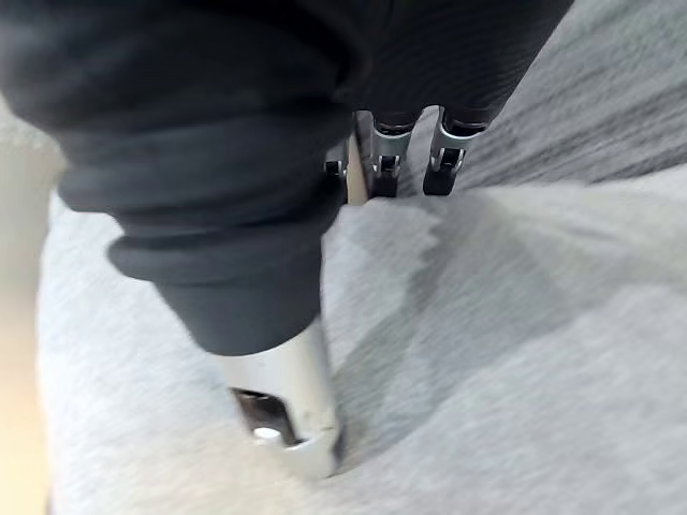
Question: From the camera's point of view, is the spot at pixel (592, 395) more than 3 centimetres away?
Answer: yes

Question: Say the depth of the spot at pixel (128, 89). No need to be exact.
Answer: approx. 3 centimetres

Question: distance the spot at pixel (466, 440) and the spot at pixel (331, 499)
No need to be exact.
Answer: approx. 4 centimetres

